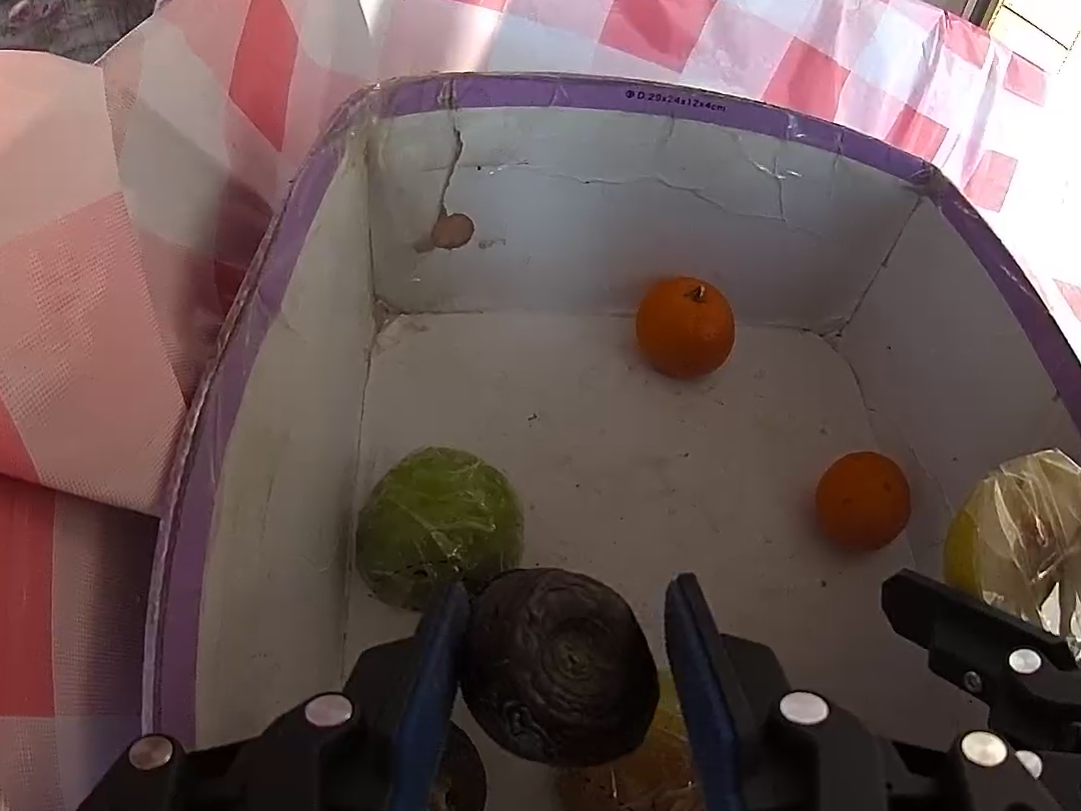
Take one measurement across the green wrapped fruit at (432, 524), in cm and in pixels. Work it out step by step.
Physical size ≈ 5.8 cm
Endpoints: (356, 549), (519, 497)
Size in the image = √((519 − 356)² + (549 − 497)²) = 171 px
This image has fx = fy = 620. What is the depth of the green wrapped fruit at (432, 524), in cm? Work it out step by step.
Distance = focal length × physical size ÷ size in the image = 620 × 5.8 ÷ 171 = 21.0 cm
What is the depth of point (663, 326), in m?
0.256
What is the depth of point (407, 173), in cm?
21.1
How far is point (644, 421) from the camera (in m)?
0.262
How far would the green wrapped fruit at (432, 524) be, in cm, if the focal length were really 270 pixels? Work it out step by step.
Distance = focal length × physical size ÷ size in the image = 270 × 5.8 ÷ 171 = 9.2 cm
